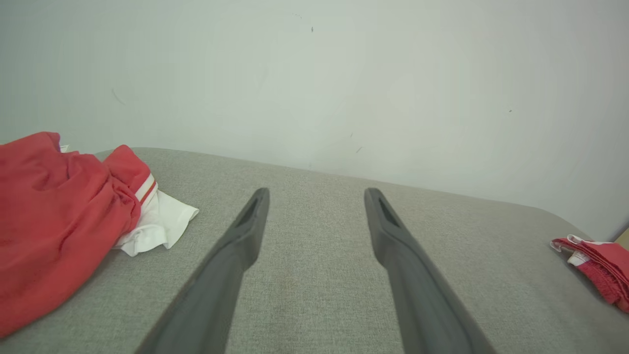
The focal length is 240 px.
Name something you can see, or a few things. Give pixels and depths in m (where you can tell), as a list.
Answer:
- crumpled garment (59, 217): 0.193 m
- folded garment (597, 263)

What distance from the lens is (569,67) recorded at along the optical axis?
0.589 meters

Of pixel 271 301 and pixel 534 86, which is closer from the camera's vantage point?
pixel 271 301

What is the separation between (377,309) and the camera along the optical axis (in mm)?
223

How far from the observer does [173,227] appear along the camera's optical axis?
25.0cm

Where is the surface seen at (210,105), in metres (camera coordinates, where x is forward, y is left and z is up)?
(0.546, 0.236, 0.146)

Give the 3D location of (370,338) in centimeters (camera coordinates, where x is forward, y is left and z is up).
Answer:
(20.0, -4.7, -14.1)

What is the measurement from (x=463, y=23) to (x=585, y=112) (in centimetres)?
48.2

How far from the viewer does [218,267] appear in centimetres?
7.0

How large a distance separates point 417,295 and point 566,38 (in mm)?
845

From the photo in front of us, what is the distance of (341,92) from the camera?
0.561 meters

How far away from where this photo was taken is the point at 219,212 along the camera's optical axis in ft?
0.953

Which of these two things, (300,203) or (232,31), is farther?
(232,31)

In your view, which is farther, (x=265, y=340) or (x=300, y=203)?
(x=300, y=203)

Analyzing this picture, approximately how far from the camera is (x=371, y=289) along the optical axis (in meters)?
0.239

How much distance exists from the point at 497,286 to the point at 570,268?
19.1 centimetres

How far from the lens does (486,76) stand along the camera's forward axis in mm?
579

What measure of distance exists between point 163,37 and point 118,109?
0.195 metres
